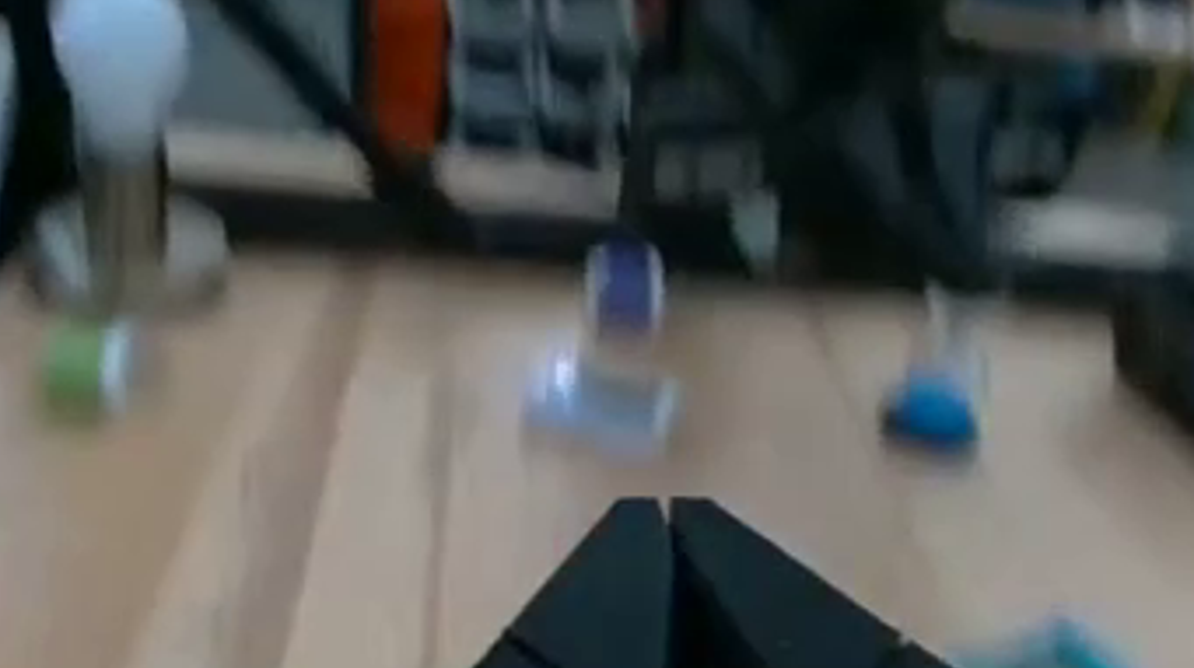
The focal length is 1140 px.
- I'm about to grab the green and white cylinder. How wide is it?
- ~3.7 cm
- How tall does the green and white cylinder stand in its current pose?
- ~2.9 cm
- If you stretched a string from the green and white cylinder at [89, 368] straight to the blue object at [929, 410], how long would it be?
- ~36.0 cm
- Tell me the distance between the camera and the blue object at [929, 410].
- ~51.0 cm
